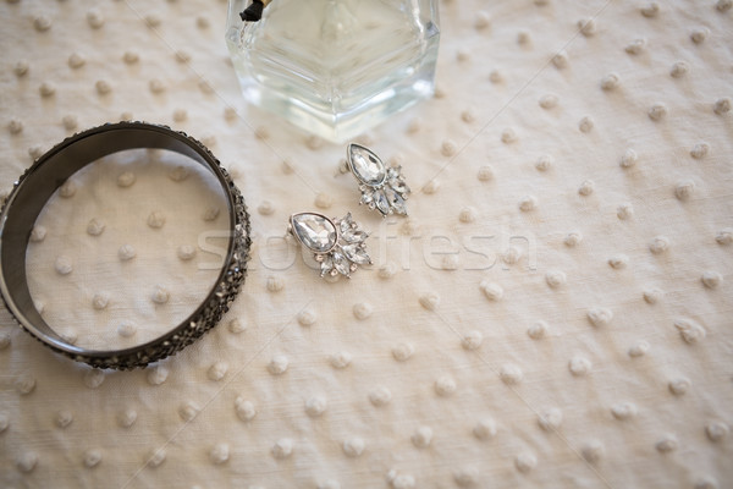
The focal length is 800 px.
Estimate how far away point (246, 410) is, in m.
0.225
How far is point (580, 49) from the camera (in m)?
0.258
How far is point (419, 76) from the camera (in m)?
0.249
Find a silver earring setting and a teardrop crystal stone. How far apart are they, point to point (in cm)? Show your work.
Silver earring setting: at (331, 242), depth ≈ 23.4 cm
Teardrop crystal stone: at (314, 231), depth ≈ 23.5 cm
Offset in the image plane ≈ 0.6 cm
Depth offset = 23.5 − 23.4 = 0.1 cm
Straight-line distance = √(offset in the image plane² + depth offset²) = √(0.6² + 0.1²) = 0.6 cm
